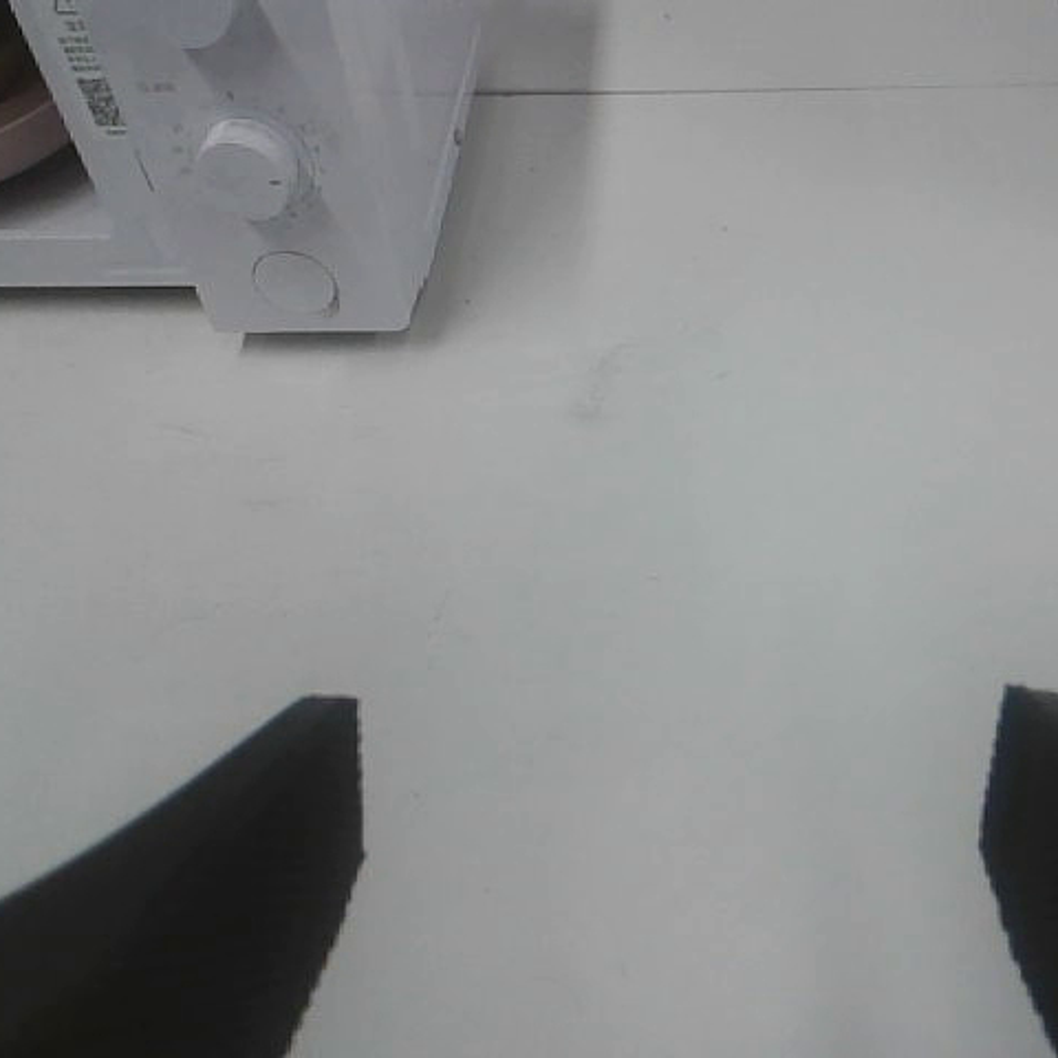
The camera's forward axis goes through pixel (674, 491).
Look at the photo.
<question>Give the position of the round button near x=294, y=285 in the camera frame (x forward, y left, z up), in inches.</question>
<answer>19.7, 6.8, 3.6</answer>
